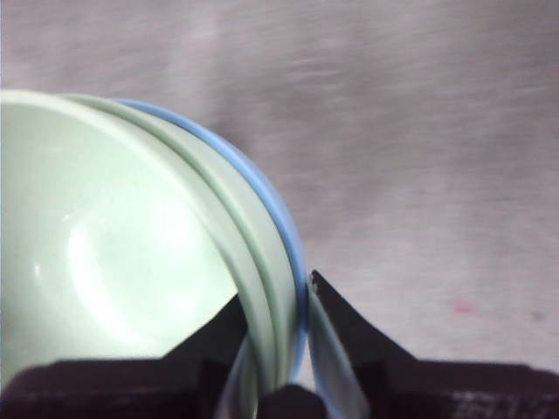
Operator: Quick one: depth of the point at (362, 247)? Report lengths in cm. No need to be exact. Digits only.
Robot: 23
Operator: between the point at (300, 389) and the point at (194, 149) which is further from camera
Robot: point at (194, 149)
Operator: Q: distance between the point at (52, 370) and the point at (362, 247)? Report lengths in cm. No need to be exact. Digits only.
Robot: 19
Operator: How far into the scene is the point at (386, 195), counting from the camera? Report lengths in cm. No need to be exact. Digits only.
Robot: 23
Operator: Which one is closer up, the point at (52, 370) or the point at (308, 34)?
Robot: point at (52, 370)
